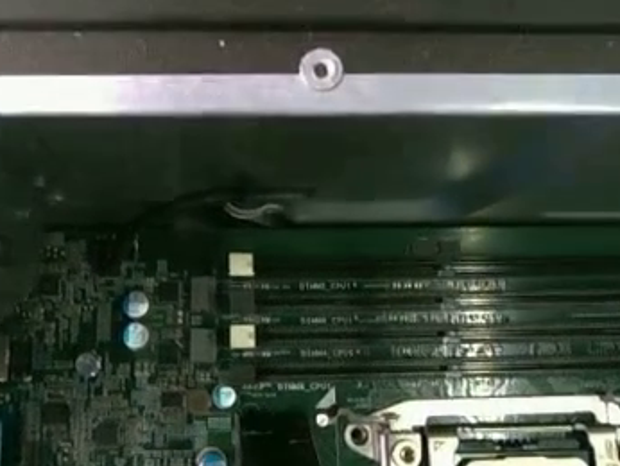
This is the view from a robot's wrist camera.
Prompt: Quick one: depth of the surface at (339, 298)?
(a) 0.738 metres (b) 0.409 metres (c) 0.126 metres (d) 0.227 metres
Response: (d) 0.227 metres

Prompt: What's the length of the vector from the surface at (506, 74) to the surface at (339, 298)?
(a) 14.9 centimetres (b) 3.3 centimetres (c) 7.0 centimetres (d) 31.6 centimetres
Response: (a) 14.9 centimetres

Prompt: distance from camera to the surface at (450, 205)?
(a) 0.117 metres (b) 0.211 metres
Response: (b) 0.211 metres

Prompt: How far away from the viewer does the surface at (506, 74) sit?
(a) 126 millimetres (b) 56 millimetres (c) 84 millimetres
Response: (c) 84 millimetres

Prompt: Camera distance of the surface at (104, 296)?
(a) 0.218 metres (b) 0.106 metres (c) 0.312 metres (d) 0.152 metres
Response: (a) 0.218 metres

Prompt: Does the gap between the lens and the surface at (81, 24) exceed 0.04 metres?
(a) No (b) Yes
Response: (b) Yes

